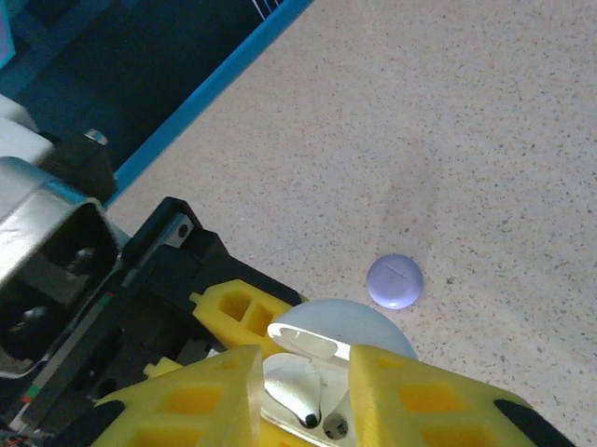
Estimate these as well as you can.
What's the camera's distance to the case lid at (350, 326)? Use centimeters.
10.3 centimeters
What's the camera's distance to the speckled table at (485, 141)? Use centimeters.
36.6 centimeters
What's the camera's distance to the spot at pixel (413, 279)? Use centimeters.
31.4 centimeters
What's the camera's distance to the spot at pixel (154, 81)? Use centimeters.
59.7 centimeters
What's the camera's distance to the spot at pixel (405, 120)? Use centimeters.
41.8 centimeters
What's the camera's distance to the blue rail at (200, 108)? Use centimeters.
61.0 centimeters
